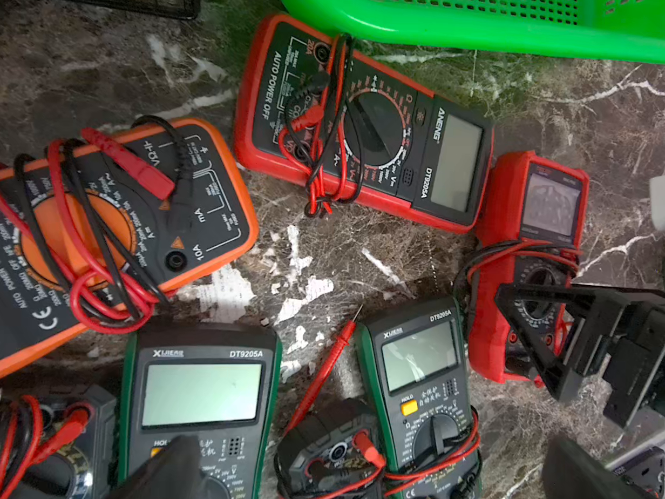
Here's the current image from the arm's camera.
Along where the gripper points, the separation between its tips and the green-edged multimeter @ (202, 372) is 9.9cm.
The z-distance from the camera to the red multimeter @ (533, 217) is 28.6cm.
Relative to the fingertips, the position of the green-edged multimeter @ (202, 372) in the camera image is higher.
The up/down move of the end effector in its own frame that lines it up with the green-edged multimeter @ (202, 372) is 6.9cm down.
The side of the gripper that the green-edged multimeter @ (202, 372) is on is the left.
